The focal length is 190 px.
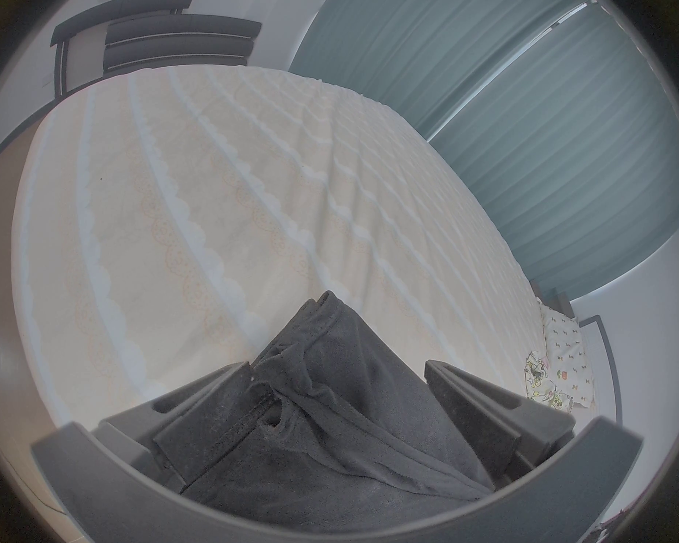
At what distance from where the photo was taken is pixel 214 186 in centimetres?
14.5

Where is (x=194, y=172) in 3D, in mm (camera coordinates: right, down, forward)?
(-135, -93, 139)

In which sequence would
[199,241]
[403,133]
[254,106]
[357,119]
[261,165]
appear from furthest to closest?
[403,133] > [357,119] > [254,106] > [261,165] > [199,241]

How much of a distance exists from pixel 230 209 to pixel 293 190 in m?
0.072

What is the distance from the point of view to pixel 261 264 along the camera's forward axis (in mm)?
140

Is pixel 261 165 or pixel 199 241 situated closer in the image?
pixel 199 241

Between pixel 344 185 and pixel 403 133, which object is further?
pixel 403 133

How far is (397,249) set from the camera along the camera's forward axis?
24.4cm

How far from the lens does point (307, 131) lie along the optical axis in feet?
0.875

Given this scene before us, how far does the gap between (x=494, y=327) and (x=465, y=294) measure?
13.2cm

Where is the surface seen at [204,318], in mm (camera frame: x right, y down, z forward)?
(-87, 30, 104)

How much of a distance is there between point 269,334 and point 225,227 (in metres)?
0.092

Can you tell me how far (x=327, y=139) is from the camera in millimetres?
277

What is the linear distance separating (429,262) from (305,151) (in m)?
0.243

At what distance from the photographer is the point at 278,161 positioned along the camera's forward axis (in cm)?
20.1

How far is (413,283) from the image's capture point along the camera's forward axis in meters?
0.232

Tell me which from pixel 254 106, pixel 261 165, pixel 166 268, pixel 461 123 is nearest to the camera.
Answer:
pixel 166 268

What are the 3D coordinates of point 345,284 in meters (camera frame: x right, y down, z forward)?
(0.006, 0.012, 0.174)

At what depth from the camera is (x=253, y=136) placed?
20.0 cm

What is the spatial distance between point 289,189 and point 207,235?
3.92 inches

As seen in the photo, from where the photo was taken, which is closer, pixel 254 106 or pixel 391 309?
pixel 391 309

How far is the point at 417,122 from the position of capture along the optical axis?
3.691ft

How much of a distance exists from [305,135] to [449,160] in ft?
4.544
